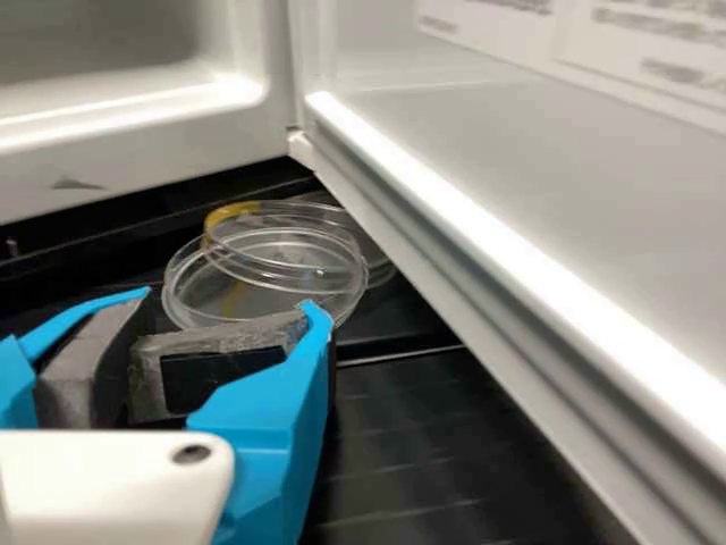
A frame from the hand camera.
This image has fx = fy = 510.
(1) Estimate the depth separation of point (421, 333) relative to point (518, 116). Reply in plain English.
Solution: Approximately 11.5 centimetres.
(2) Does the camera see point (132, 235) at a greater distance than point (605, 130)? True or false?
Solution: true
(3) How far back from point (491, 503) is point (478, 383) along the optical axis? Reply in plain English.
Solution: Just about 4.1 centimetres.
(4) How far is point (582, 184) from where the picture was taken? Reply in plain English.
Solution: 10.3 centimetres, roughly.
